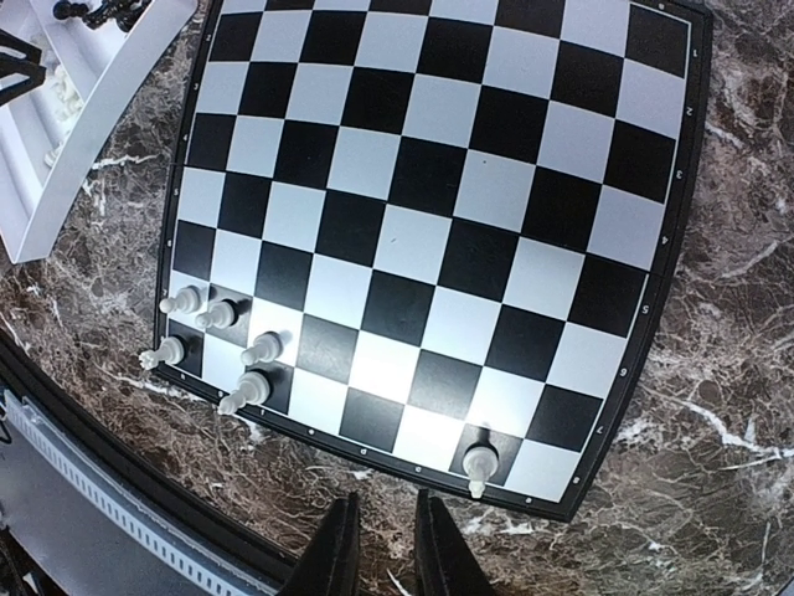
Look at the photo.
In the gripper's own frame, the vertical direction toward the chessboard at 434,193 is up.
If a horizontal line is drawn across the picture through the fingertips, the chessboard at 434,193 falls above it.
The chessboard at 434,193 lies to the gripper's right.
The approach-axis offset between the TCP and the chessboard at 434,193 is 13 centimeters.
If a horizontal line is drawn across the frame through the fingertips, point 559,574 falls below it.
